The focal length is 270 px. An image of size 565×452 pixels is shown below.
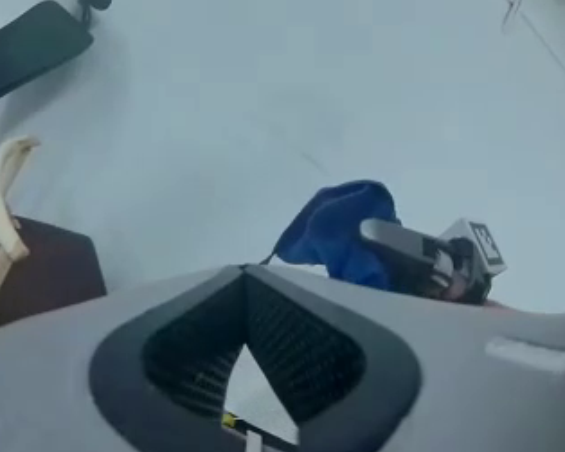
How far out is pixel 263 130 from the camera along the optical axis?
2.678ft

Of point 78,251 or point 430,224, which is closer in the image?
point 78,251

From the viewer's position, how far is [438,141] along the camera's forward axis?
84.9 centimetres

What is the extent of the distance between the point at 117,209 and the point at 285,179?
60.1 centimetres

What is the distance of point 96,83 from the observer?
0.742 metres

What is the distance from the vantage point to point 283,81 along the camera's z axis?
77.3 cm

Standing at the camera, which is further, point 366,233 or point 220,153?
point 220,153

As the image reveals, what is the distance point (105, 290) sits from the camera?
706mm

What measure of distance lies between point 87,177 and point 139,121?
0.300 m

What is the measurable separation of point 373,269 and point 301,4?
87.2 centimetres

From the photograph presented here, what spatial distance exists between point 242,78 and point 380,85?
45.4cm

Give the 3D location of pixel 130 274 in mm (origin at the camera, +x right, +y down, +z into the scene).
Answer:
(-545, 206, 940)

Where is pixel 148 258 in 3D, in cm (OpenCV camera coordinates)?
(-46.7, 13.5, 92.5)

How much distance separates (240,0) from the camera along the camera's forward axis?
0.690 m

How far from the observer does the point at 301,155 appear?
844 millimetres

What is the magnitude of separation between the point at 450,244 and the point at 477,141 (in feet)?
2.739

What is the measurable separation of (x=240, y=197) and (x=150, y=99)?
1.496 ft

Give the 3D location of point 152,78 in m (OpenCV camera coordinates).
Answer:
(-0.440, -0.483, 0.752)

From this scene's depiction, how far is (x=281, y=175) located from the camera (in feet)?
2.821

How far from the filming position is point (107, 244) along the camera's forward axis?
0.905 m

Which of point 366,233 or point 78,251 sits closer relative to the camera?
point 366,233
